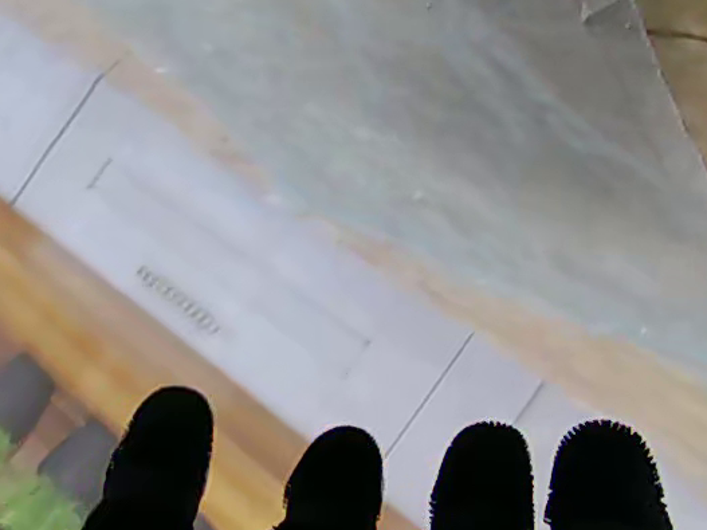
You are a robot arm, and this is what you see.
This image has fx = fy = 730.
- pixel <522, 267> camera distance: 318mm.
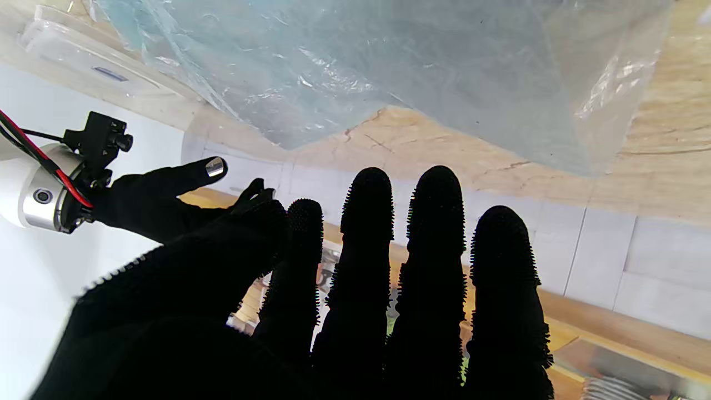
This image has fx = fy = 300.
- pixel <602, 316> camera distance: 356mm.
